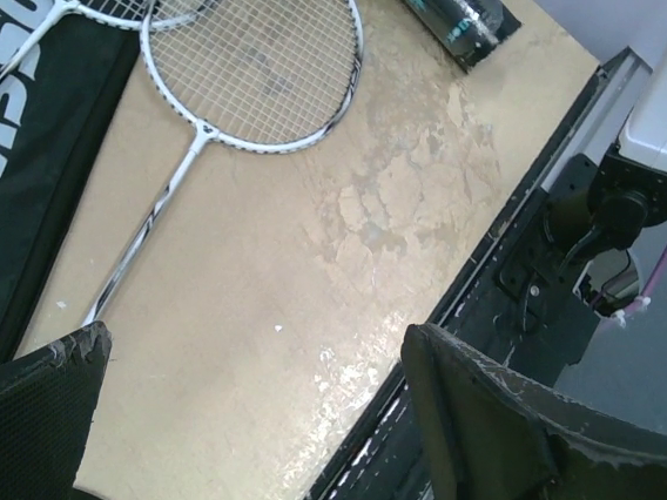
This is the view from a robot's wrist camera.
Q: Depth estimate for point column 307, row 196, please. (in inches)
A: roughly 17.7 inches
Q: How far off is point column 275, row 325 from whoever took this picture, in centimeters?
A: roughly 40.7 centimeters
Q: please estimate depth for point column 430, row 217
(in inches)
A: roughly 19.3 inches
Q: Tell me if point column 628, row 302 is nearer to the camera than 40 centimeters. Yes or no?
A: no
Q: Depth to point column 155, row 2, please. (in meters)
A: roughly 0.440 meters
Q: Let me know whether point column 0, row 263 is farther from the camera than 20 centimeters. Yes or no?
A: yes
